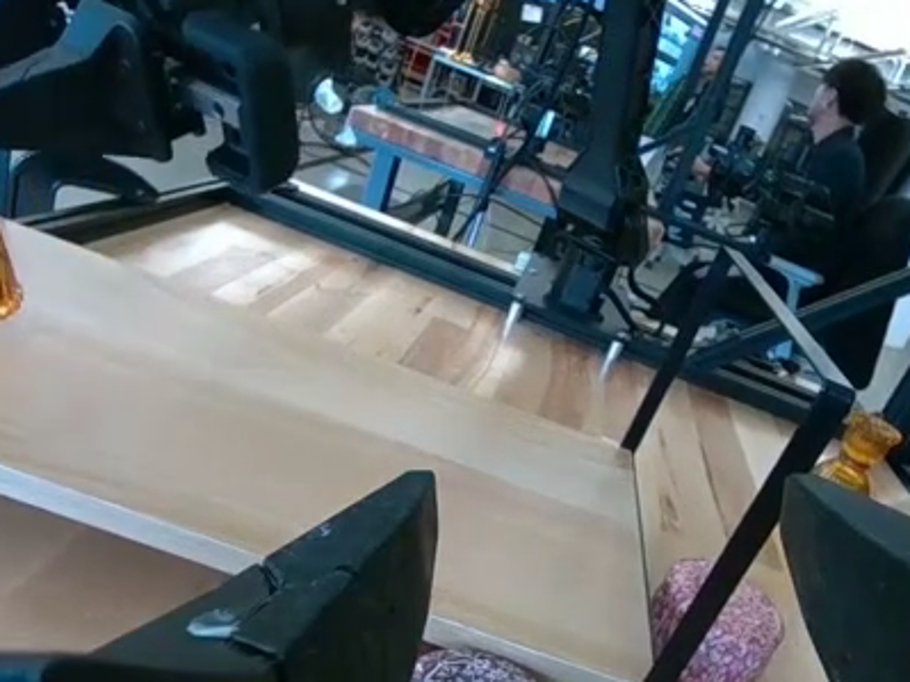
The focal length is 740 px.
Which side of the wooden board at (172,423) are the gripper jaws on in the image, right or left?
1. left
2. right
2. right
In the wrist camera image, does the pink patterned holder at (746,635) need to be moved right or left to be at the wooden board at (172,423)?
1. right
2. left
2. left
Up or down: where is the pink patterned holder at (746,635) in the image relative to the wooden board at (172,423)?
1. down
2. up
1. down
